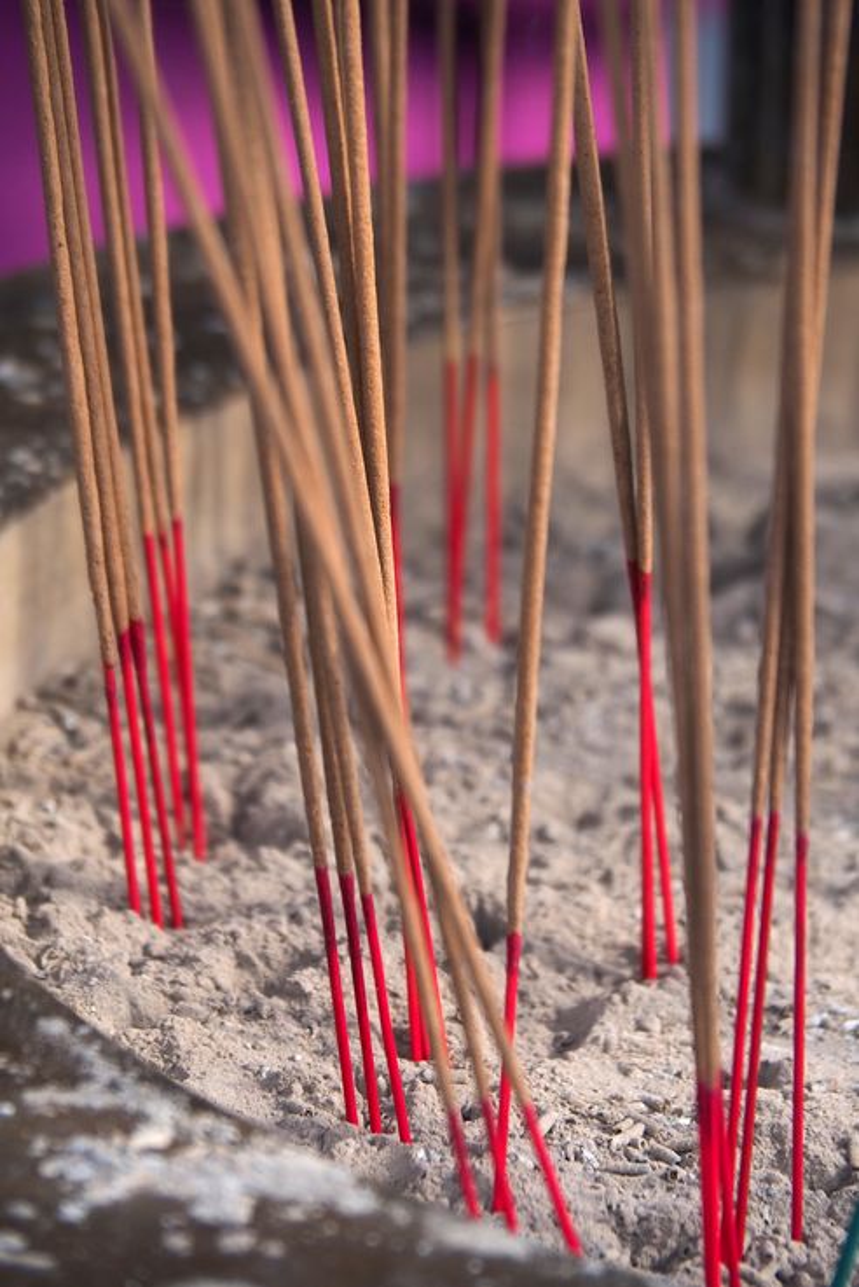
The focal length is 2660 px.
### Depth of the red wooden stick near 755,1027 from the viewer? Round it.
44 centimeters

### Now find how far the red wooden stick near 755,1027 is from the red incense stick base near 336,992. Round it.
7 centimeters

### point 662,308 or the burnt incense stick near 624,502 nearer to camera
point 662,308

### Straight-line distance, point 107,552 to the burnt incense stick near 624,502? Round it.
10 centimeters

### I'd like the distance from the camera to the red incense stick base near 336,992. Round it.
46 centimeters

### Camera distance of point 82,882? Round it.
55 centimeters

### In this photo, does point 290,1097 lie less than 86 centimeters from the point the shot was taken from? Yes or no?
yes

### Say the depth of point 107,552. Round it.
51 centimeters

